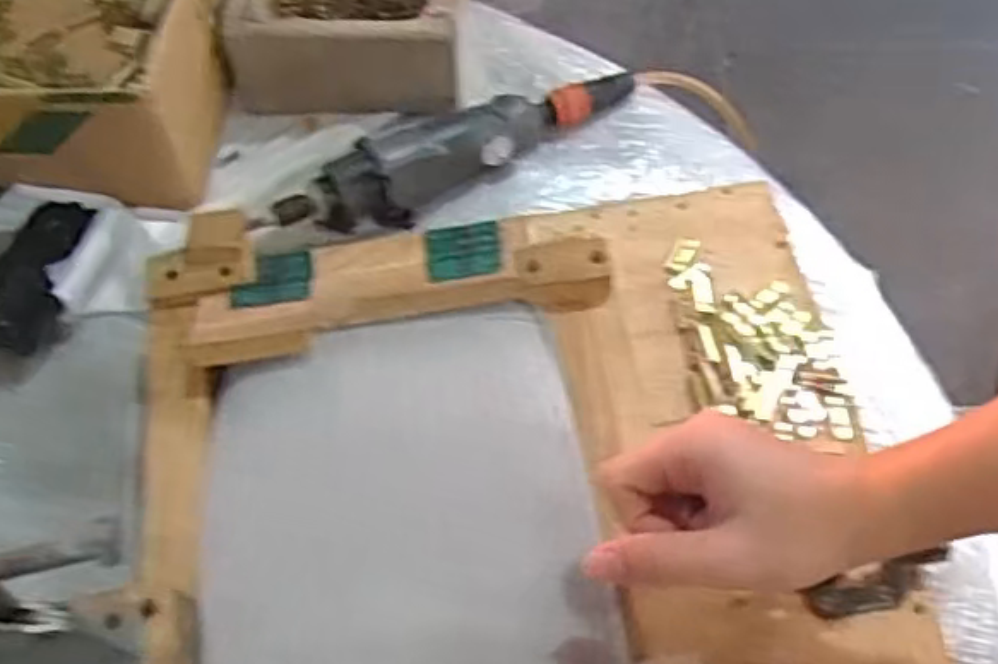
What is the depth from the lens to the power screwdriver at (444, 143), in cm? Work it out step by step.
Edges: (253, 225), (635, 77)
Actual size across the view ≈ 29.7 cm
Size in the image = √((635 - 253)² + (225 - 77)²) = 410 px
Focal length ≈ 960 px
Depth = focal length × actual size / size in the image = 960 × 29.7 / 410 = 69.5 cm
